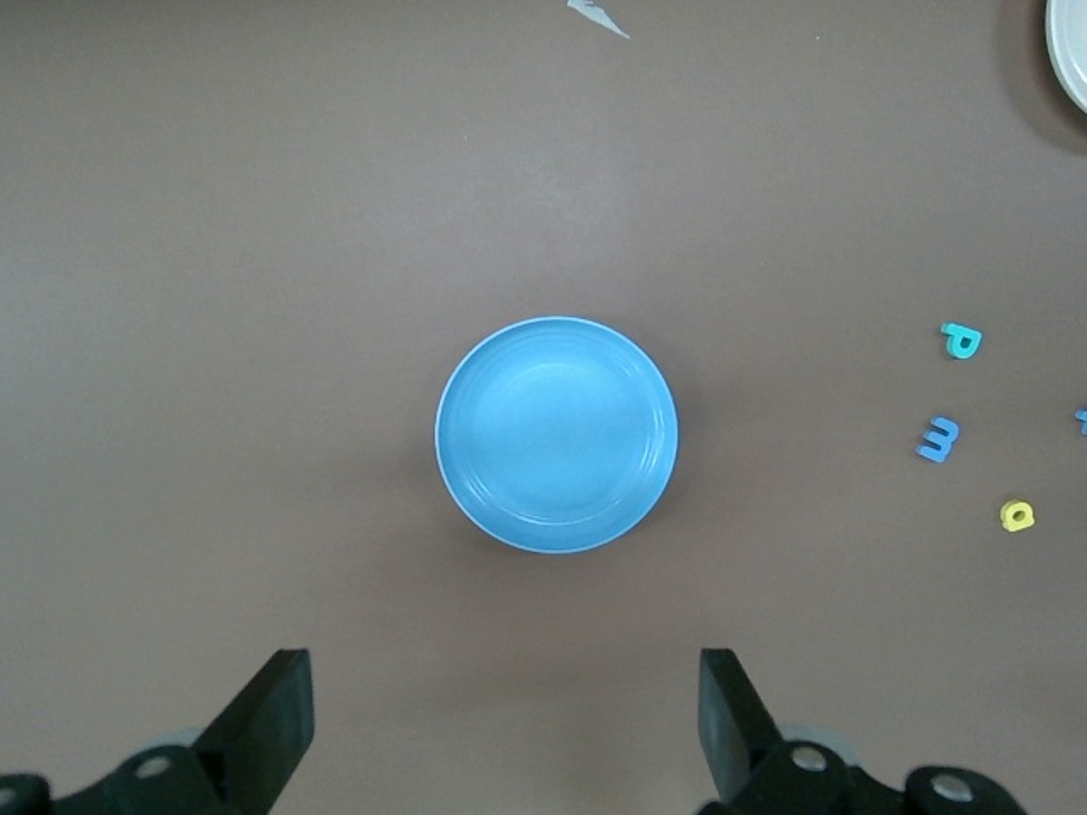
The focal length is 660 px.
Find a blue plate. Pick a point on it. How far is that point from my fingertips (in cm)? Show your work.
Where the fingertips would meet: at (507, 663), depth ~ 16.4 cm
Blue plate: at (556, 428), depth ~ 55.5 cm
Ahead = object depth - fingertip depth = 55.5 - 16.4 = 39.1 cm
Right of the fingertips ~ 1.7 cm
Down from the fingertips ~ -5.1 cm
Straight-line distance = sqrt(ahead**2 + right**2 + down**2) = sqrt(39.1**2 + 1.7**2 + (-5.1)**2) = 39.5 cm
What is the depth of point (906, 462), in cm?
57.3
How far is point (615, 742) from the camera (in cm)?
61.0
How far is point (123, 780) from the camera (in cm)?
10.1
